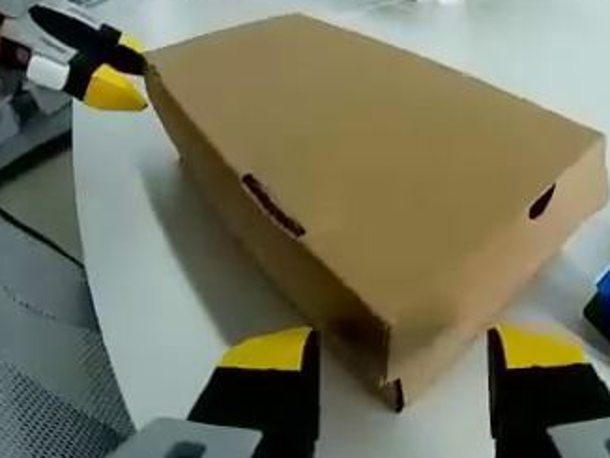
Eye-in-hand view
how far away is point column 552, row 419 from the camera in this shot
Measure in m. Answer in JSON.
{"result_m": 0.063}
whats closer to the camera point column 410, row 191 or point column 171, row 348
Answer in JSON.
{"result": "point column 410, row 191"}
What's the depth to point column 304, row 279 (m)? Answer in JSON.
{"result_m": 0.148}
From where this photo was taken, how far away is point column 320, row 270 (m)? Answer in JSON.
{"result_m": 0.131}
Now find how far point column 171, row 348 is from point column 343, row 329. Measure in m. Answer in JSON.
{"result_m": 0.135}
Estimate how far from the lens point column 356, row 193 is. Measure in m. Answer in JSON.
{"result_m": 0.147}
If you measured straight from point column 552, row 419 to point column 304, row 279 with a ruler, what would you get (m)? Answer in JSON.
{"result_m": 0.100}
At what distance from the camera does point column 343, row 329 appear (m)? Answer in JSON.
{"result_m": 0.136}
